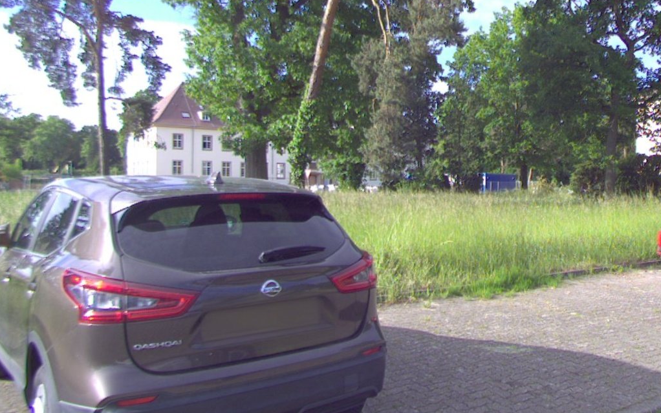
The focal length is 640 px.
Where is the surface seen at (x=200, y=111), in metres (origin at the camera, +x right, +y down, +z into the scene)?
(-6.30, -4.59, 33.34)

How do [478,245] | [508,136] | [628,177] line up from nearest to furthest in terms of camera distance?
1. [478,245]
2. [628,177]
3. [508,136]

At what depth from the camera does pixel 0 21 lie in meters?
42.9

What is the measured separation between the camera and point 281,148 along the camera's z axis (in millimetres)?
35085

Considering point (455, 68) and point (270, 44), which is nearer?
point (270, 44)

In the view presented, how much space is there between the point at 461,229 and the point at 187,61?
2652 centimetres

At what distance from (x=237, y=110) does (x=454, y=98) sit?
90.6 feet

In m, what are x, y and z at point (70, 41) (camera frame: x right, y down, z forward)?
(-16.56, -10.41, 44.54)

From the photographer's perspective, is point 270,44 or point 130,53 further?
point 130,53

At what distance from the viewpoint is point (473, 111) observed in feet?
186

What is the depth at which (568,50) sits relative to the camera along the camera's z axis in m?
30.3

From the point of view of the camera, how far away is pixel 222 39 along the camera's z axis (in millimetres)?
29591

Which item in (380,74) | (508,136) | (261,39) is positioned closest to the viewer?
(380,74)

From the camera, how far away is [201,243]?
16.0ft

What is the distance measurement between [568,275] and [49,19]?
4314 cm

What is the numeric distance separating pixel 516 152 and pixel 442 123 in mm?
8097

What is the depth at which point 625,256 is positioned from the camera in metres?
11.1

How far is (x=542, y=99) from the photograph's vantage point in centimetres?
3312

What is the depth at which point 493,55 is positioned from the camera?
192ft

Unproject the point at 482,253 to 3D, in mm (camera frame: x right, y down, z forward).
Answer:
(2417, 714, 9959)

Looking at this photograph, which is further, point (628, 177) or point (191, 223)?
point (628, 177)

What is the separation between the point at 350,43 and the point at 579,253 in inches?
805

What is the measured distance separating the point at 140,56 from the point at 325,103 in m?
19.1
